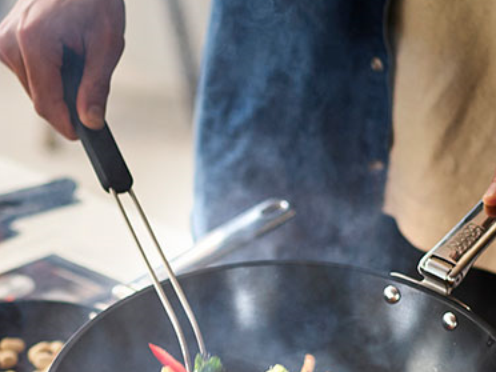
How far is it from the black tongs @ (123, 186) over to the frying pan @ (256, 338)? 0.5 ft
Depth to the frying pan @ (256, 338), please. 4.5 ft
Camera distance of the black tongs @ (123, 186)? 4.3 ft
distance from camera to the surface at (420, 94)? 5.0 ft
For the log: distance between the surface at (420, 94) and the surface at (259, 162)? 0.6 ft
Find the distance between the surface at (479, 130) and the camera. 5.0 ft
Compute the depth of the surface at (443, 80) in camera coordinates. 5.0 ft
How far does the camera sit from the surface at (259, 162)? 5.5 ft
